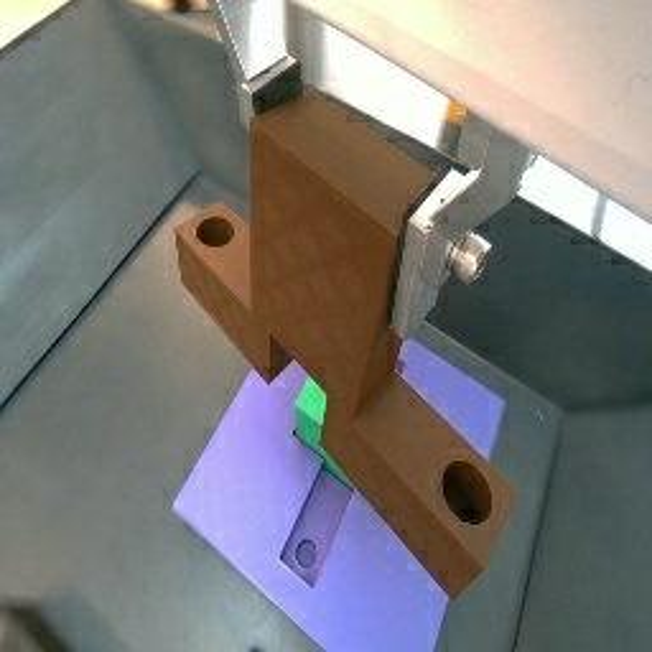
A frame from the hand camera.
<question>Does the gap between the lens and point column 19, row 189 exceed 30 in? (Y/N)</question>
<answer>N</answer>
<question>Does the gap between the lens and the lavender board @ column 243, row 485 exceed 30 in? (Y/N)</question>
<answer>N</answer>
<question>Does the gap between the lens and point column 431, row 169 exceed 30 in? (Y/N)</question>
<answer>N</answer>
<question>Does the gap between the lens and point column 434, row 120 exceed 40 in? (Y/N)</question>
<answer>N</answer>
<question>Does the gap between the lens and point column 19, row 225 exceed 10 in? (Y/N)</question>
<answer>Y</answer>
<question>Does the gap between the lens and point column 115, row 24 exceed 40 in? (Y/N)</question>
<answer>N</answer>
